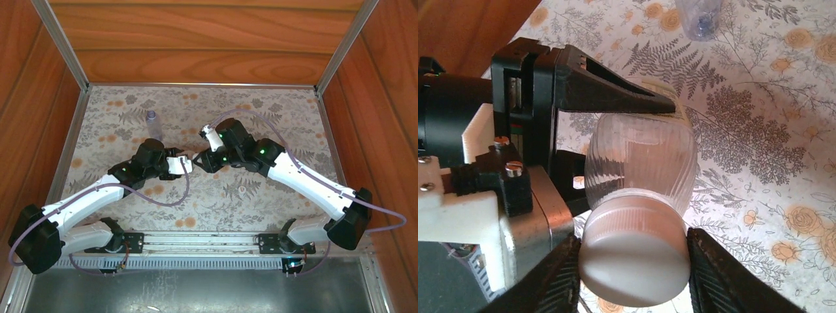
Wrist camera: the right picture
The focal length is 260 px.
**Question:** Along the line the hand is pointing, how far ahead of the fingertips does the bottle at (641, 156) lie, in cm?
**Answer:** 4.0 centimeters

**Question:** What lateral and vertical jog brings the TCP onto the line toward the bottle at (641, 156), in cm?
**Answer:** right by 0.4 centimeters, then up by 1.7 centimeters

